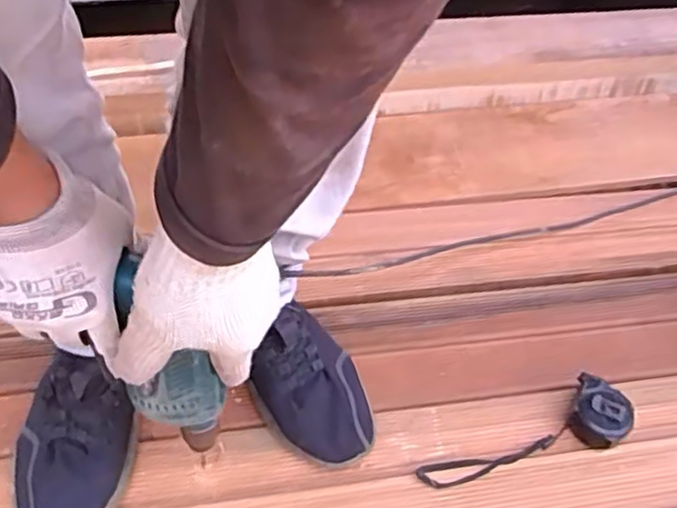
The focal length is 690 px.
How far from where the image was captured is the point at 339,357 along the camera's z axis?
69.6 centimetres

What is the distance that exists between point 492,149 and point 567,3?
1.245 ft

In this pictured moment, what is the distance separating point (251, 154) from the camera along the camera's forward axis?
1.073ft

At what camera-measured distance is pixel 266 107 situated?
0.307 metres

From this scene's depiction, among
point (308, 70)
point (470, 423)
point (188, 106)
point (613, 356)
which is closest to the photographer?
point (308, 70)

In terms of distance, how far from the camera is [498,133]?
3.582ft

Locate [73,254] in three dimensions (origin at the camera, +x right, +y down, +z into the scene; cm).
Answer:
(-15.4, 0.0, 40.6)

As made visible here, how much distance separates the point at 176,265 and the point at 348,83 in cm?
14.8

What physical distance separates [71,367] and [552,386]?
1.597 feet

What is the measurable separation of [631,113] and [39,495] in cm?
105.5

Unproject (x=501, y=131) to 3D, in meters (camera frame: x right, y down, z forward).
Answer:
(0.257, -0.192, 1.098)

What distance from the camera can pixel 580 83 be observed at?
115.1 cm

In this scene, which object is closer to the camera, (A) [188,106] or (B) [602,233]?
(A) [188,106]

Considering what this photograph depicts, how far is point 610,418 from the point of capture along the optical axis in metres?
0.673

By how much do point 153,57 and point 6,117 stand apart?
2.340ft

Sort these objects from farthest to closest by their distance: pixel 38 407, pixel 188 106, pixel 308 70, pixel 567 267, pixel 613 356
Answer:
pixel 567 267 → pixel 613 356 → pixel 38 407 → pixel 188 106 → pixel 308 70

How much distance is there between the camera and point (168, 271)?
15.50 inches

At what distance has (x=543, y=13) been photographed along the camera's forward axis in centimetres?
120.4

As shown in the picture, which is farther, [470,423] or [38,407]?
[470,423]

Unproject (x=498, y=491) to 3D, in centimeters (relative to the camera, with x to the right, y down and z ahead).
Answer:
(15.4, 22.9, 65.2)

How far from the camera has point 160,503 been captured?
24.45 inches

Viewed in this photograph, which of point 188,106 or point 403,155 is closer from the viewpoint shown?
point 188,106

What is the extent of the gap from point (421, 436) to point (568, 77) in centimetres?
72.8
